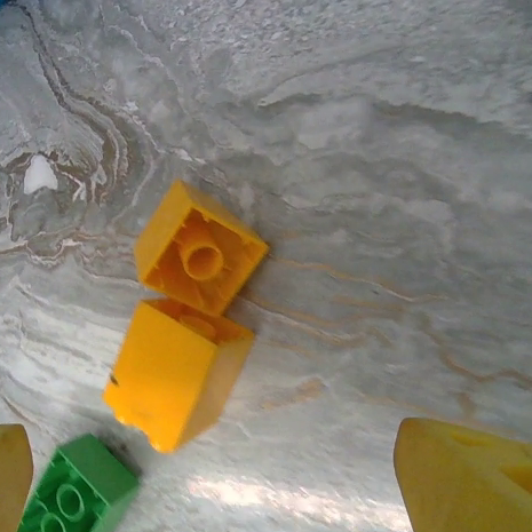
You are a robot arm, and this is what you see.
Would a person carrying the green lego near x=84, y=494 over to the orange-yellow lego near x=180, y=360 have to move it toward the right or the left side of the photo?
Right

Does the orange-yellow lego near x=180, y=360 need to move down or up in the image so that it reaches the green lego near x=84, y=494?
Down

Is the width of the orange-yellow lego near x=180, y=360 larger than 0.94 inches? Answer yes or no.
Yes

